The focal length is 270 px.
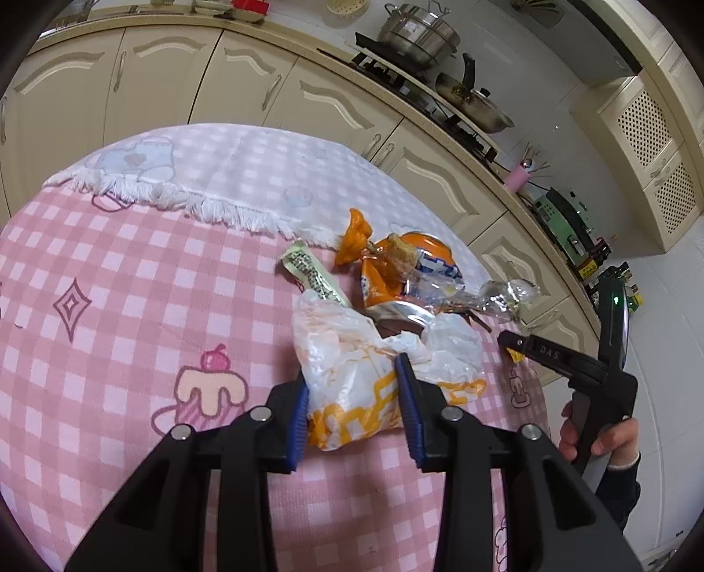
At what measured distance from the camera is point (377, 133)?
0.699 metres

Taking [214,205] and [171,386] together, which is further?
[214,205]

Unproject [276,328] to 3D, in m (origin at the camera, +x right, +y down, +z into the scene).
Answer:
(-0.044, 0.019, 0.149)

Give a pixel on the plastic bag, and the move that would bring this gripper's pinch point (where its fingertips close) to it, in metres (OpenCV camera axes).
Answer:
[378,374], offset (0.010, -0.002, -0.023)

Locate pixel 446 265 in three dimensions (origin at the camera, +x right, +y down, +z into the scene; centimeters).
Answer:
(7.1, -2.3, 20.2)

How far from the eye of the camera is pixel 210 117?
803 mm

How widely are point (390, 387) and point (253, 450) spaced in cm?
6.4

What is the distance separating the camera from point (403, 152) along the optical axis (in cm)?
70.8

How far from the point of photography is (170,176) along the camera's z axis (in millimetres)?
158

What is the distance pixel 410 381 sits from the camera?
0.315ft

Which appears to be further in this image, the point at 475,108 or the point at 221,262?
the point at 475,108

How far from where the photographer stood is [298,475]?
0.107m

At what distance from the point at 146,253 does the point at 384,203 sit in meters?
0.258

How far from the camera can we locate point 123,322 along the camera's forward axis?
97 millimetres

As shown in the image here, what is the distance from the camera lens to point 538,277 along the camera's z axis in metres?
0.767

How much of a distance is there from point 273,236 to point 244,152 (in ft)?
0.373

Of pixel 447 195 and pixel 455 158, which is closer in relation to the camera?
pixel 455 158

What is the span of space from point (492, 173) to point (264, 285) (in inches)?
32.26
